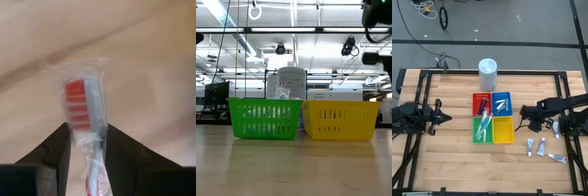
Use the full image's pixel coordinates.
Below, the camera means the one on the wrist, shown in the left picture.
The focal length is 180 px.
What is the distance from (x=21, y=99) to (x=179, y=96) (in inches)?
6.30

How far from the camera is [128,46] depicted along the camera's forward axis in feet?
0.528

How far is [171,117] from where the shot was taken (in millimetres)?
205

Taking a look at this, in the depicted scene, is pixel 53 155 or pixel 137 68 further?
pixel 137 68

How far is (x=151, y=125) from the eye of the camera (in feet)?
0.662

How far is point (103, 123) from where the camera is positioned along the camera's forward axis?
0.104 metres

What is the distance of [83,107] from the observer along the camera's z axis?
0.100 meters

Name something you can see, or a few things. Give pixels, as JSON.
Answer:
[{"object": "clear-wrapped toothbrush", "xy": [79, 103]}]

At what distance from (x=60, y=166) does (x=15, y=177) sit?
32 mm

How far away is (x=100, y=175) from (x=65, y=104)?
0.181 ft

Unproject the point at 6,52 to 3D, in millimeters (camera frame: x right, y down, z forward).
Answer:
(-75, -38, 137)

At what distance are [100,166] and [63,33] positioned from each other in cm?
10.5

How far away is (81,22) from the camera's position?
143 mm

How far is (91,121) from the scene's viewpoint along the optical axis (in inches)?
4.04

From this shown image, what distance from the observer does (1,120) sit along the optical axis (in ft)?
0.516

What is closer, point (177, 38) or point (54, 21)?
point (54, 21)

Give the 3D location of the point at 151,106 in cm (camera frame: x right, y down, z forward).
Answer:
(5.4, 0.9, 19.2)

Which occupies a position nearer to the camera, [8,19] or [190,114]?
[8,19]
